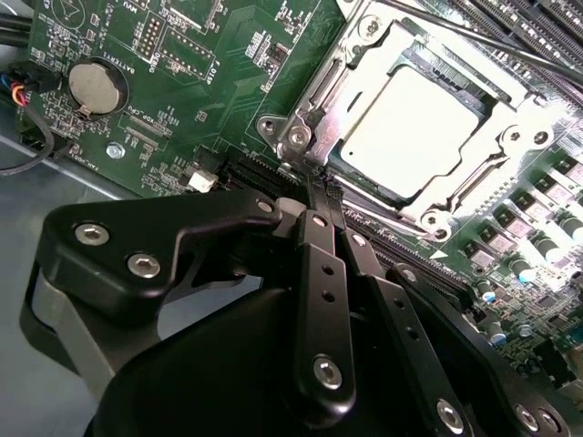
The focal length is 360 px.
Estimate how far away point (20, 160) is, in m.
0.15
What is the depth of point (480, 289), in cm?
18.0
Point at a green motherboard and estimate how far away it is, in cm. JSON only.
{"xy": [183, 55], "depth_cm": 13.7}
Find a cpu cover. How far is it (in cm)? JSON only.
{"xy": [510, 137], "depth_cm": 13.9}
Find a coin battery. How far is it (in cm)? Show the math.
Position in the image: (96, 88)
Edge pixels: (73, 99), (122, 74)
Span in pixels = sqrt((122 - 73)^2 + (99 - 74)^2) = 55 px
Real span: about 2.3 cm
Distance from the camera = focal length * real span / span in pixels = 360 * 2.3 / 55 = 15.1 cm
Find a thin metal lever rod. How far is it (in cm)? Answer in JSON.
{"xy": [483, 37], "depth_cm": 12.5}
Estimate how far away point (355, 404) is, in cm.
6.8
